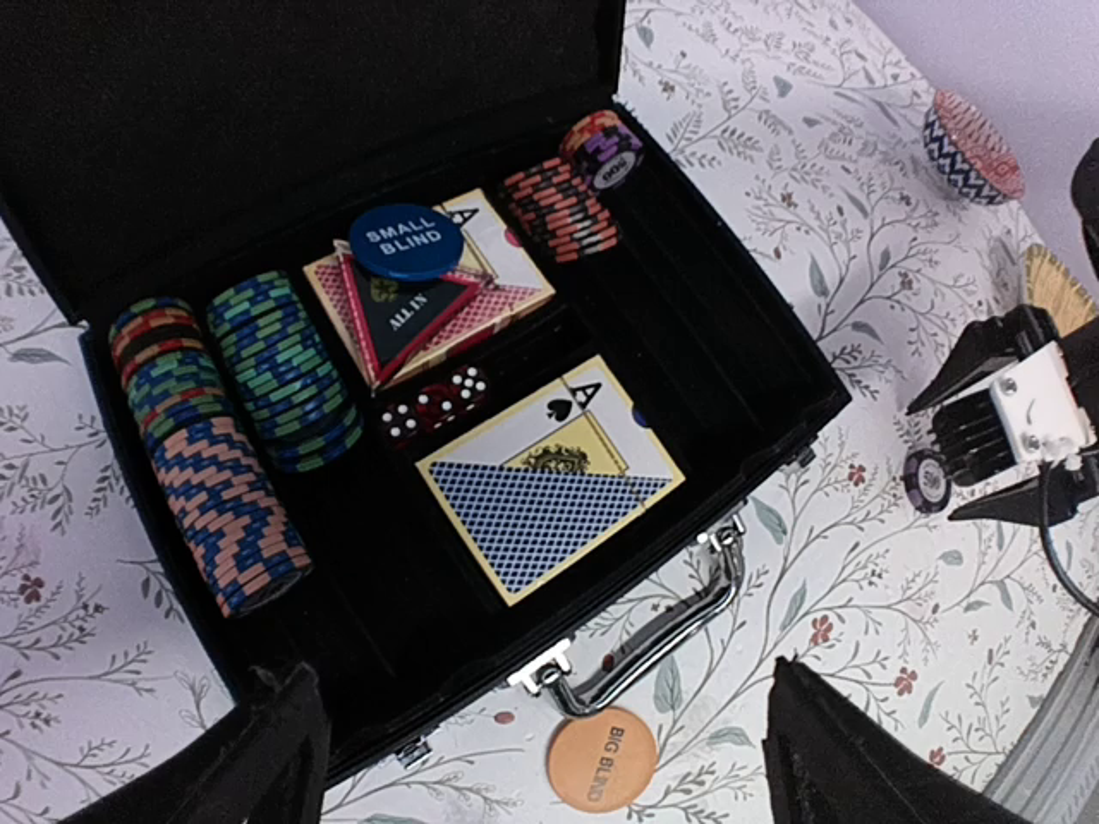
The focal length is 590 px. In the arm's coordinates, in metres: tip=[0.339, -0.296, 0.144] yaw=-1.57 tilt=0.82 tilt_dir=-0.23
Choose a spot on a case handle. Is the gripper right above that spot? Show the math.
Case handle: pixel (658, 639)
Going straight down, the gripper lands at: (474, 653)
Error right in the picture ≈ 0.080 m
Error up in the picture ≈ 0.002 m
Picture right, in the arm's axes = (cos(yaw), sin(yaw)) = (cos(-1.57), sin(-1.57)) = (0.001, -1.000)
Picture up, in the arm's axes = (-sin(yaw), cos(yaw)) = (1.000, 0.001)
Move = error right × picture right + error up × picture up = 0.080 × (0.001, -1.000) + 0.002 × (1.000, 0.001) = (0.002, -0.080) m
Goal = tip + move = (0.339, -0.296) + (0.002, -0.080) = (0.341, -0.376) m
Distance to move = √(0.002² + (-0.080)²) = 0.080 m
Lined up (within 0.02 m)? 0.080 ≥ 0.02, so no
